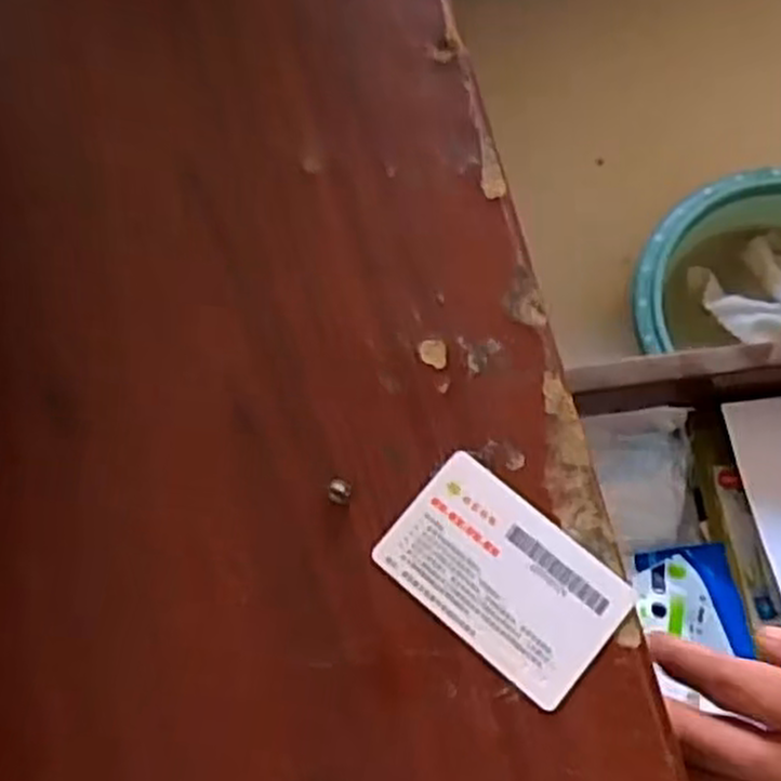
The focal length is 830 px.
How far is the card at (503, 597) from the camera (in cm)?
30.9
